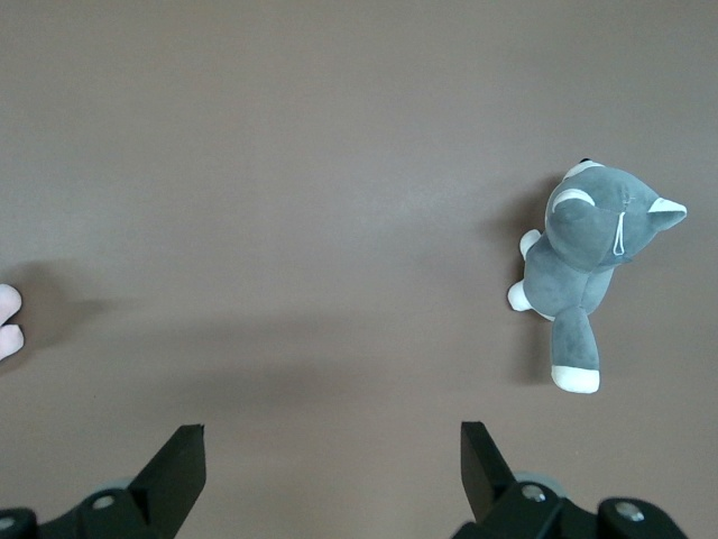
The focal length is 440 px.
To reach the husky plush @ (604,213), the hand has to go right.
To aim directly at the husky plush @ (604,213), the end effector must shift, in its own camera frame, up.
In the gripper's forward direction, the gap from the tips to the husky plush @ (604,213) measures 29.8 centimeters.
